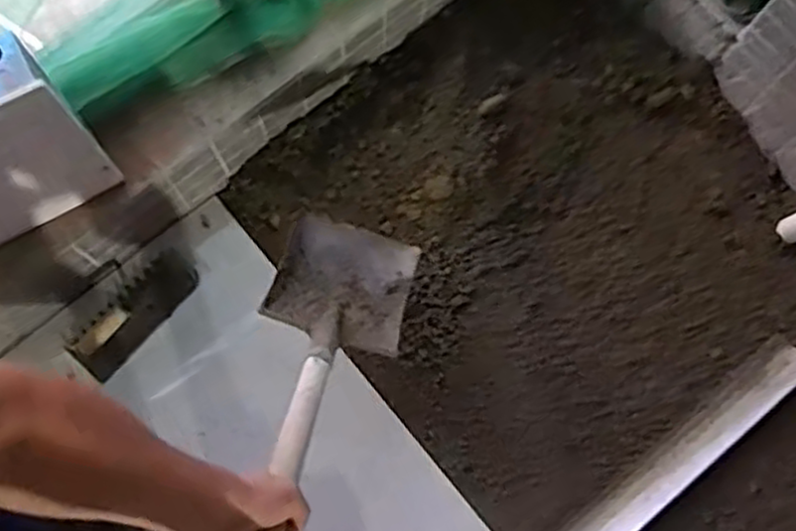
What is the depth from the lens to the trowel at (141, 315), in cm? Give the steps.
Edge pixels: (189, 260), (83, 368)
Real span across the view ~ 28.8 cm
Span in pixels = sqrt((189 - 83)**2 + (368 - 260)**2) = 151 px
Focal length ~ 750 px
Depth = focal length * real span / span in pixels = 750 * 28.8 / 151 = 143.0 cm
